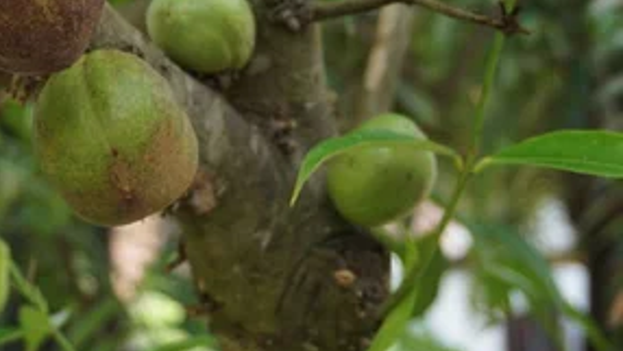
[INFO] lens-to-green fruit at pixel (114, 138) distance (mm): 640
[INFO] the green fruit at pixel (114, 138) width (real) (mm): 52
